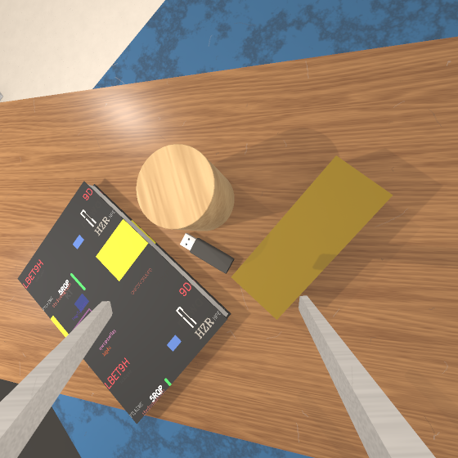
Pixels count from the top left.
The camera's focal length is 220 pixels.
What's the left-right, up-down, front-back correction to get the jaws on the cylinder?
Left 0.017 metres, up 0.050 metres, forward 0.053 metres
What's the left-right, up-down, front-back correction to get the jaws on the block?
Right 0.072 metres, up 0.017 metres, forward 0.053 metres
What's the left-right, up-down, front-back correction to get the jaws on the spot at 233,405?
Right 0.017 metres, down 0.137 metres, forward 0.041 metres
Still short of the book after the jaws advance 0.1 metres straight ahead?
Nope
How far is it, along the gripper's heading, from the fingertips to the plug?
0.086 metres
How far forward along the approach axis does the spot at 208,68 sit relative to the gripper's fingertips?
0.154 metres
